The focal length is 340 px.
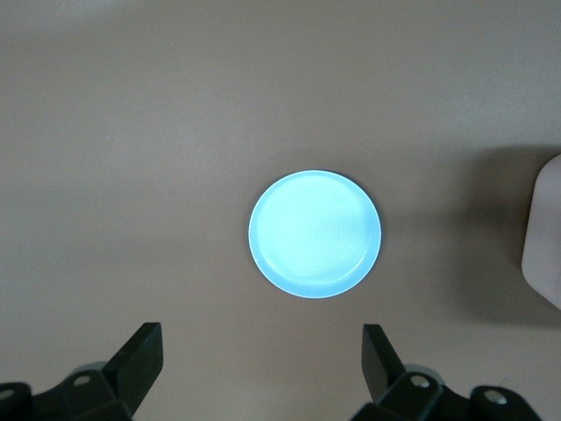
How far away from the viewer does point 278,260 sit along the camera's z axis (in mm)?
504

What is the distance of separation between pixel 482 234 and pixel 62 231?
2.079 ft

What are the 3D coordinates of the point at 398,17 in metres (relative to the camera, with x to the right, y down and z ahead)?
(0.147, -0.250, 0.429)

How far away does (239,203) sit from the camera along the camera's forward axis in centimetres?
49.8

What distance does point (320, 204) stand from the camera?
48.0 centimetres

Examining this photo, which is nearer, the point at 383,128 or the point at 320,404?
the point at 383,128

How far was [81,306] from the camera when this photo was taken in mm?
561

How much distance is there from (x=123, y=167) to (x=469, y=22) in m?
0.509

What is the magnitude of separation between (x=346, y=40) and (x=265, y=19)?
0.111 meters

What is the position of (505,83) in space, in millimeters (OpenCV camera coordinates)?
(285, -167, 432)

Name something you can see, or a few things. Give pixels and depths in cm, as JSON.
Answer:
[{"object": "box", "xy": [545, 231], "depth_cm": 40.7}, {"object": "empty blue plate", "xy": [316, 233], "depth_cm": 49.0}]

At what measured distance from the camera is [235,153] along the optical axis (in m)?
0.484

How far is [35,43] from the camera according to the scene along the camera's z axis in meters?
0.481

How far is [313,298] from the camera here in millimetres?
517

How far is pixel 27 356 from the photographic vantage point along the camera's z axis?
59.1 cm

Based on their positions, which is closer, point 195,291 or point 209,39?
point 209,39

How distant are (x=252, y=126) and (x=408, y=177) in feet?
0.750
